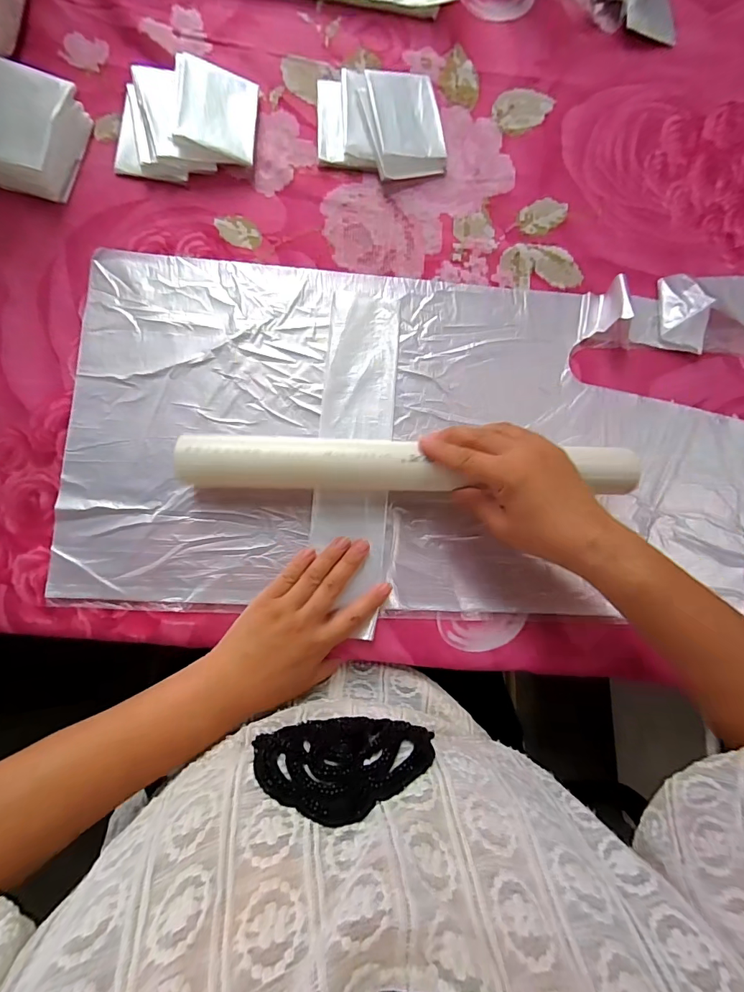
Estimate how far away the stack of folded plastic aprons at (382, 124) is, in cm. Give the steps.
Opposite edges: (317, 124), (442, 124)
Real size: about 11.4 cm
Apparent size = 442 - 317 = 125 px
Focal length: about 410 px
Distance = focal length * real size / apparent size = 410 * 11.4 / 125 = 37.4 cm
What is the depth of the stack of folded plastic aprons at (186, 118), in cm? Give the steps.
Opposite edges: (122, 118), (257, 118)
Real size: about 11.9 cm
Apparent size = 257 - 122 = 135 px
Distance = focal length * real size / apparent size = 410 * 11.9 / 135 = 36.1 cm
